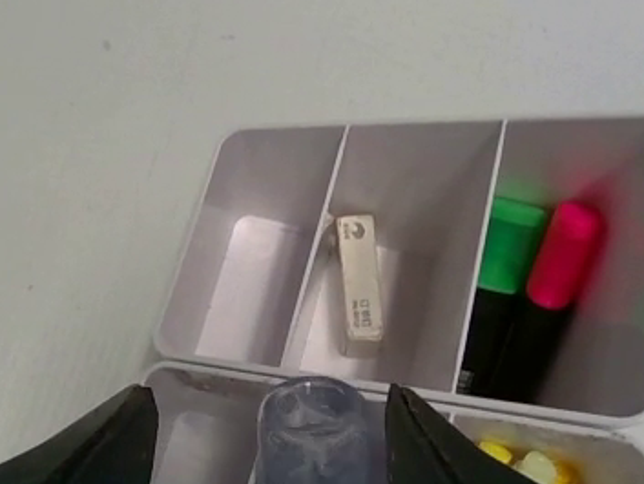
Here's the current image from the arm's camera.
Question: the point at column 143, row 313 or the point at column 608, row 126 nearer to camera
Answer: point at column 608, row 126

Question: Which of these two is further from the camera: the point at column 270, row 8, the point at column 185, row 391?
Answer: point at column 270, row 8

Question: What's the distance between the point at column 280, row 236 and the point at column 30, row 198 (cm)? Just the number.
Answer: 12.2

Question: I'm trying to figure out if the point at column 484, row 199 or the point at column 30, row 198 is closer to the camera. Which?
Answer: point at column 484, row 199

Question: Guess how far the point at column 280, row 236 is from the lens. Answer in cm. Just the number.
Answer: 33.6

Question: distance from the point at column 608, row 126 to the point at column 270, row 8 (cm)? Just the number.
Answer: 22.3

